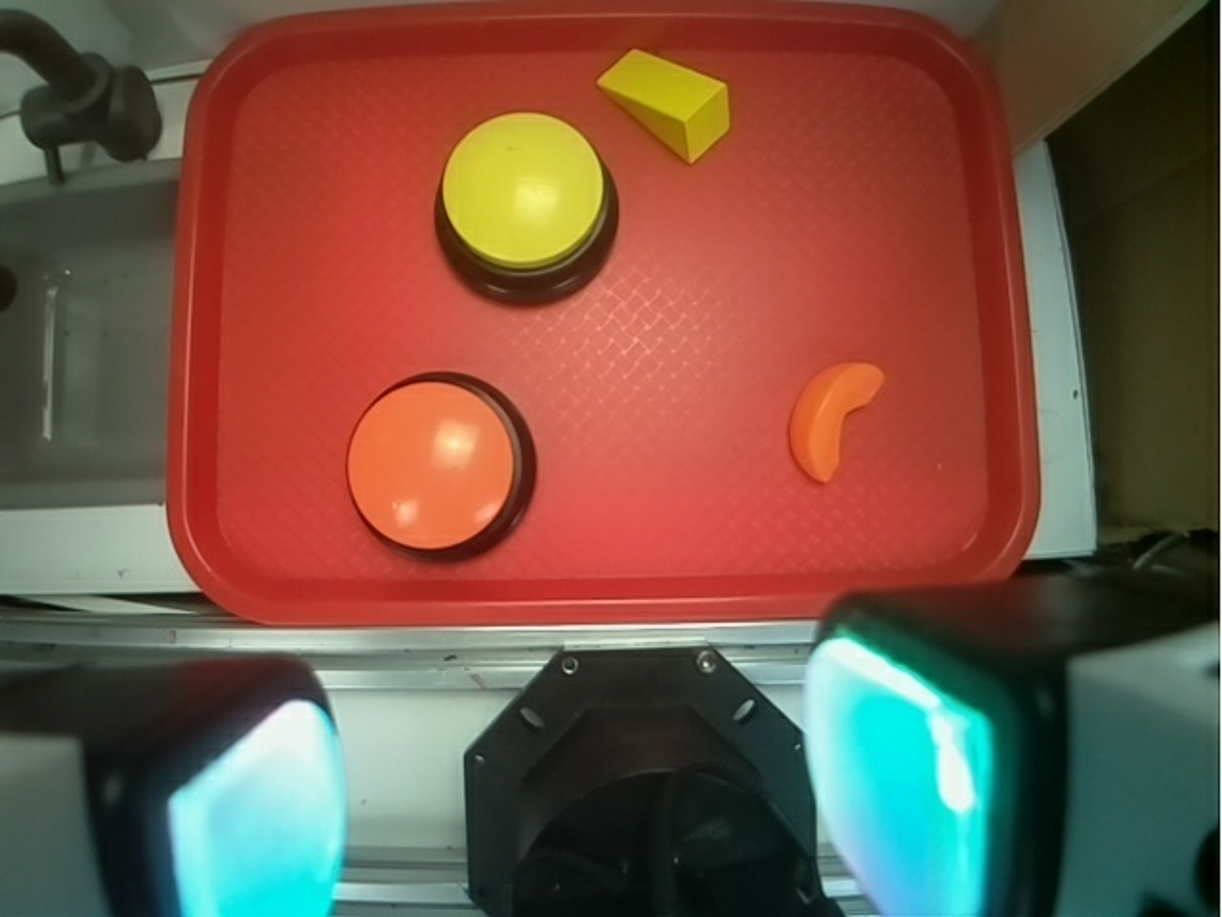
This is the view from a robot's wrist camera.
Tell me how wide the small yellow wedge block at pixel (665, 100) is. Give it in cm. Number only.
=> 3.4
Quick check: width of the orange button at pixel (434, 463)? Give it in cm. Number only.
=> 7.8
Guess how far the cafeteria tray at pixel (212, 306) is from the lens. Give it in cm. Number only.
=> 30.2
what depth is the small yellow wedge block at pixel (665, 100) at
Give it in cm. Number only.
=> 29.3
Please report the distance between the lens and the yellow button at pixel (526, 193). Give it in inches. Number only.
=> 10.7
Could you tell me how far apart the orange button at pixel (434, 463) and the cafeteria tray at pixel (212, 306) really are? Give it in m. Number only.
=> 0.147
